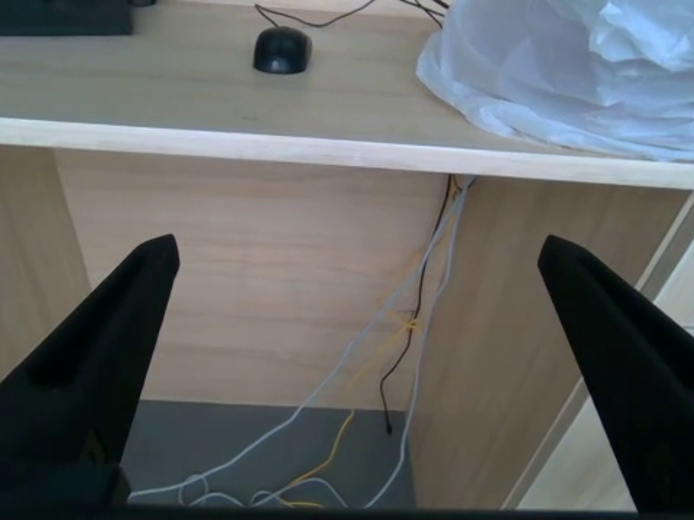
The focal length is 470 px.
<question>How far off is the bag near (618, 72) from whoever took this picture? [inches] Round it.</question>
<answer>11 inches</answer>
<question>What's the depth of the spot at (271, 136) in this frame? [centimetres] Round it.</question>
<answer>30 centimetres</answer>
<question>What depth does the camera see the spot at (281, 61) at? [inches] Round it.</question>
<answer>16 inches</answer>
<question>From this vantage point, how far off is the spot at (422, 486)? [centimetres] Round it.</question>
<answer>101 centimetres</answer>
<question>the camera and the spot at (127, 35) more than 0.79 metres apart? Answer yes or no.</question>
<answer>No</answer>
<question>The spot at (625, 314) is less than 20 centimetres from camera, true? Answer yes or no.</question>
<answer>Yes</answer>
